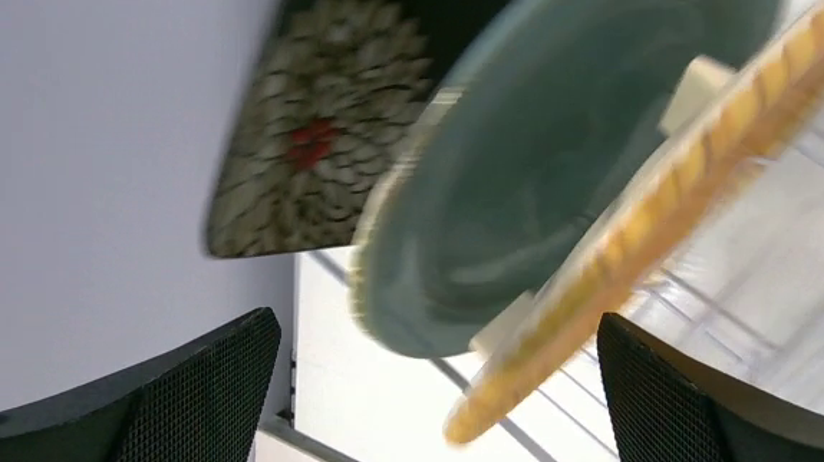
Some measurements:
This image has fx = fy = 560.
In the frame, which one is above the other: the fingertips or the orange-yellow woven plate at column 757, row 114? The orange-yellow woven plate at column 757, row 114.
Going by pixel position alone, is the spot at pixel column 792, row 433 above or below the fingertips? Below.
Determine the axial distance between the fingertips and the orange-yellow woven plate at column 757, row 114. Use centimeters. About 5.6 centimeters.
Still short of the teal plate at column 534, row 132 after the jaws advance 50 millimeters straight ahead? Yes.
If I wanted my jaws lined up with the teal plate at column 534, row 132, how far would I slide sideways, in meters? Right by 0.034 meters.
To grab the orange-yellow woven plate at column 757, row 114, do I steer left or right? Right.
